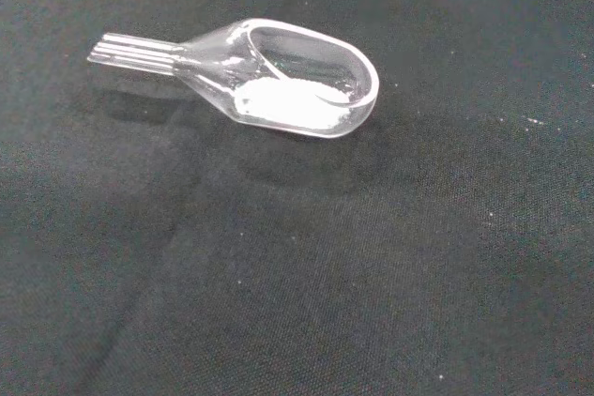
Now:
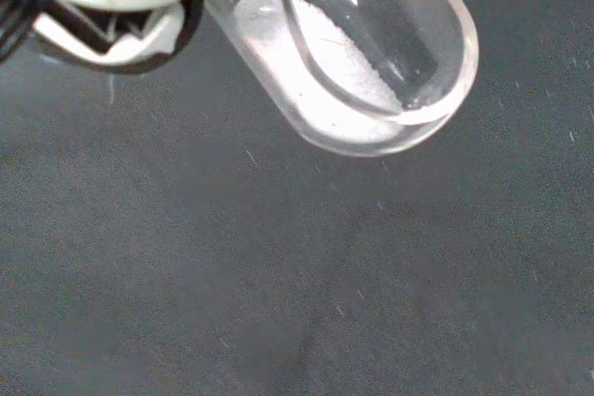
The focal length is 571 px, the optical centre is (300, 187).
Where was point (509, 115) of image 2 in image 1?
out of view
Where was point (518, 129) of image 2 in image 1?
out of view
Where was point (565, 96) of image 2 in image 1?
out of view
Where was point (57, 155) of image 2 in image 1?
out of view
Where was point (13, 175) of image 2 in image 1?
out of view
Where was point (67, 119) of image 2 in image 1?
out of view
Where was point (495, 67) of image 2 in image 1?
out of view
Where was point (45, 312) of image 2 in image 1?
out of view
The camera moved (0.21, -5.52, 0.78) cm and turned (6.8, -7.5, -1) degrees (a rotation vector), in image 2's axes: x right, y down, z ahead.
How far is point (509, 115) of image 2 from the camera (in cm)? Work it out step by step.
Match in image 1: out of view, so can't triangulate
Depth ~ 29.4 cm
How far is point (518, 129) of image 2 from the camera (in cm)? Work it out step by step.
Match in image 1: out of view, so can't triangulate
Depth ~ 28.5 cm
